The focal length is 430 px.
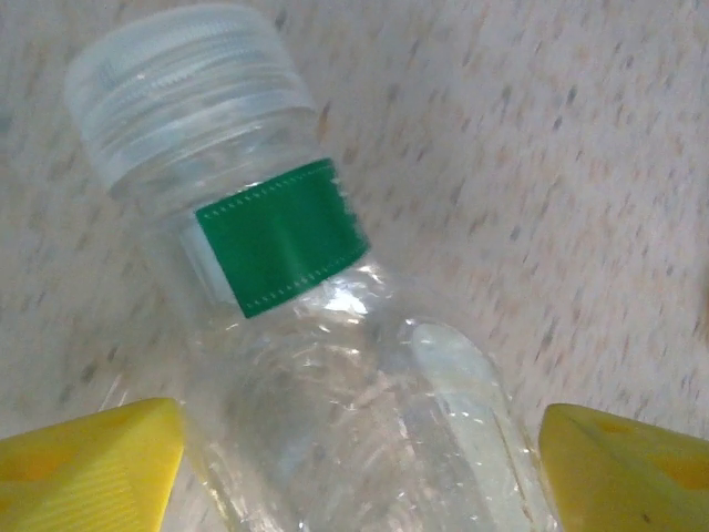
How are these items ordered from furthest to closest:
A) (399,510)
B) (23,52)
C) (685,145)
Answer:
(685,145)
(399,510)
(23,52)

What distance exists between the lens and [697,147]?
166 millimetres

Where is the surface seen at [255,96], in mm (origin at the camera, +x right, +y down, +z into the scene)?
(-26, -44, 113)

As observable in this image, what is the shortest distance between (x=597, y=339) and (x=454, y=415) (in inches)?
2.47

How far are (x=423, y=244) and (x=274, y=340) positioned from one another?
52mm

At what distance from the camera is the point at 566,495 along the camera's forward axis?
0.081 meters

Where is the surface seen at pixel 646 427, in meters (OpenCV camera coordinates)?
(0.052, 0.029, 0.076)

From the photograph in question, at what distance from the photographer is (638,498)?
0.060 metres

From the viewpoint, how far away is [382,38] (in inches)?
4.86

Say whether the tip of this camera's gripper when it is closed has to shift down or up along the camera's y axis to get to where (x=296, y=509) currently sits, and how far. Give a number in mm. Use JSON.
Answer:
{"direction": "down", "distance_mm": 35}

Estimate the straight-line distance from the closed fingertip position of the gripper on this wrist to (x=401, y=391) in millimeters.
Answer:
40

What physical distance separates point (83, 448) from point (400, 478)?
9.1 centimetres

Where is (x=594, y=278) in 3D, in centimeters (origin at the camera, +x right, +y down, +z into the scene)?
(8.6, 0.5, 15.3)

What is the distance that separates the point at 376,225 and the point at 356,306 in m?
0.024

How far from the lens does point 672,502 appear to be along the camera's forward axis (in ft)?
0.178

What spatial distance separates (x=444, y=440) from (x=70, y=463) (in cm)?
10.3

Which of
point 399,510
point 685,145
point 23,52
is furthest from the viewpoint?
point 685,145

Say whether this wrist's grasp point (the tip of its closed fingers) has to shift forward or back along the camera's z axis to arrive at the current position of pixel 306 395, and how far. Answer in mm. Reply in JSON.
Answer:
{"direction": "forward", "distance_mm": 27}

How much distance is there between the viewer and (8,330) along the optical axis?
0.098 metres

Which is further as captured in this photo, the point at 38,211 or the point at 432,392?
the point at 432,392

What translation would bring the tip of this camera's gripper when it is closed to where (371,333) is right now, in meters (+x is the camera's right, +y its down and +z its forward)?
(0.004, -0.014, 0.034)

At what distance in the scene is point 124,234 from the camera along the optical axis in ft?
0.345

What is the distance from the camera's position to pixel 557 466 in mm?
84

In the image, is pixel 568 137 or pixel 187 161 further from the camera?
pixel 568 137

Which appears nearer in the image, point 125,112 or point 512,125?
point 125,112

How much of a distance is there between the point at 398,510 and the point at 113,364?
93mm

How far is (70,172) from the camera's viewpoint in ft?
0.330
